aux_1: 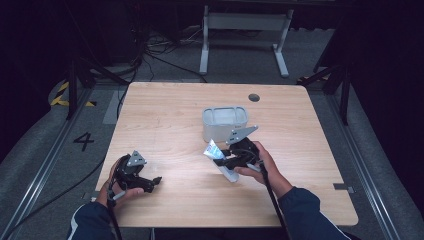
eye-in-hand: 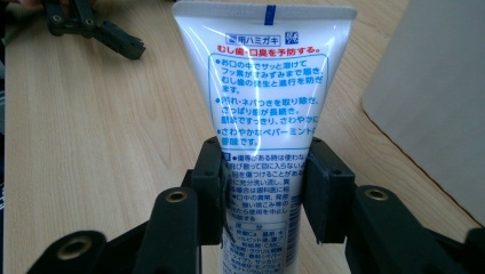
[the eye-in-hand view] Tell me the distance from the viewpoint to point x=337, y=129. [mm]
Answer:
195
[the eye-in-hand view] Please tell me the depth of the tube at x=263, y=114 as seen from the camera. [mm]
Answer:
79
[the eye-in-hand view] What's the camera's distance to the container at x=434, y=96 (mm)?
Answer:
137
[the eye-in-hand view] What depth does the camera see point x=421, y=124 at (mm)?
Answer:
153
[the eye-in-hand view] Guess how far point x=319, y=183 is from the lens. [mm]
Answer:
77
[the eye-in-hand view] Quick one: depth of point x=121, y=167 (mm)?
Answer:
196
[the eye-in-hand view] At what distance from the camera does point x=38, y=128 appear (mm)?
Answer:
221
